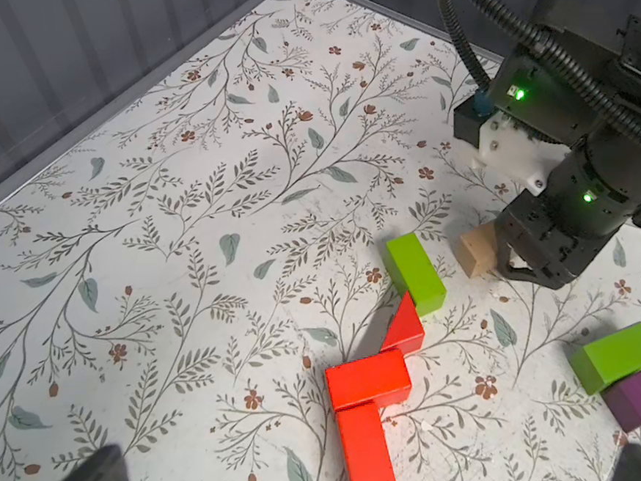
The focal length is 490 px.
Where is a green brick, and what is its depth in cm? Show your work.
Location: (414, 276)
Edge pixels: (394, 239), (433, 311)
Apparent span = √((433 - 394)² + (311 - 239)²) = 82 px
Actual span ≈ 6.6 cm
Distance from the camera = focal length · actual span / apparent span = 490 · 6.6 / 82 = 39.4 cm
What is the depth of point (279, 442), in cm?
35.8
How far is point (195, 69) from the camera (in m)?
0.590
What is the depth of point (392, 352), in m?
0.372
